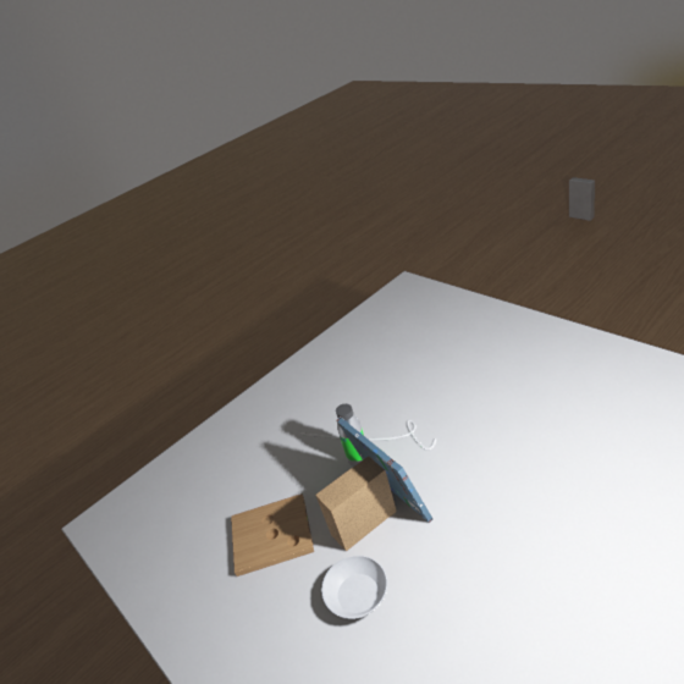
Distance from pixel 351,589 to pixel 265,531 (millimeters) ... 187 mm
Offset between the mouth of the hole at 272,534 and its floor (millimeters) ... 10 mm
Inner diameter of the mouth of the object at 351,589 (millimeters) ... 96 mm
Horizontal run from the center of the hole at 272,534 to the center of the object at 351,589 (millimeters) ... 186 mm
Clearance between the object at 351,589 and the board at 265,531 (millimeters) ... 60 mm
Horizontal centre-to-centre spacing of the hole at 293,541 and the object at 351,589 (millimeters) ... 144 mm
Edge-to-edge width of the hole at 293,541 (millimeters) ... 21 mm
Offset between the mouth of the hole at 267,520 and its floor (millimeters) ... 5 mm
